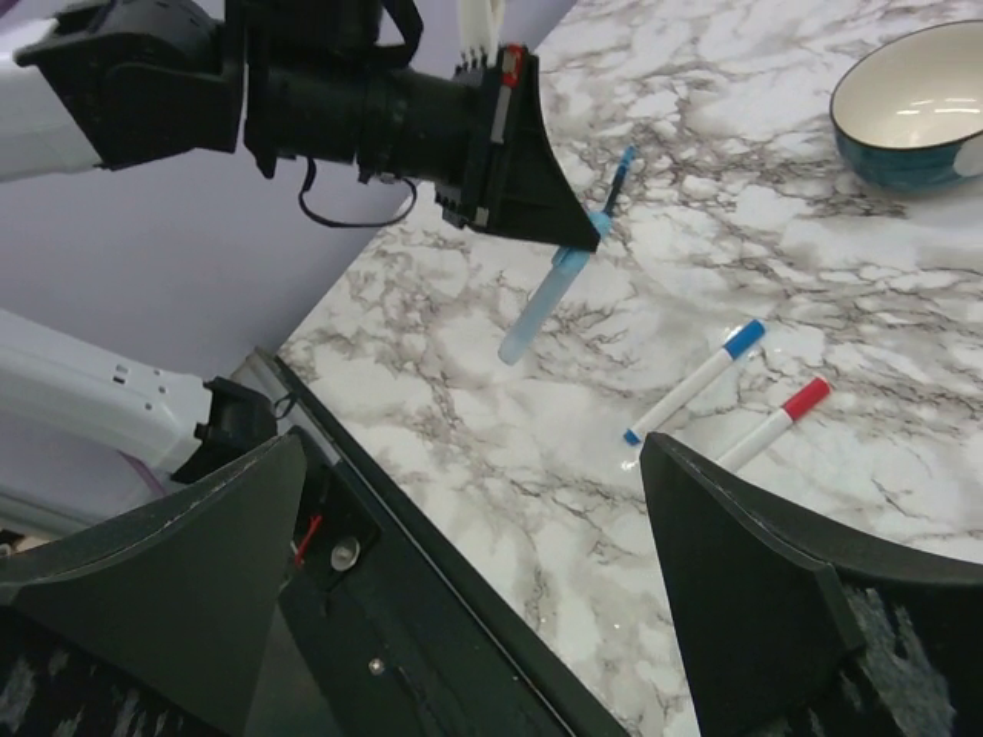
Lining my fingers up with the blue cap at <753, 330> takes a sideways move of 0.19 metres to the right.
Depth-wise, along the approach, the blue cap at <753, 330> lies in front of the fingers by 0.21 metres.
The lateral shift required before the jaws line up with the blue pen at <569, 260> is 0.06 metres to the right.
Along where the gripper points, the separation between its tips and the blue pen at <569, 260> is 0.23 metres.
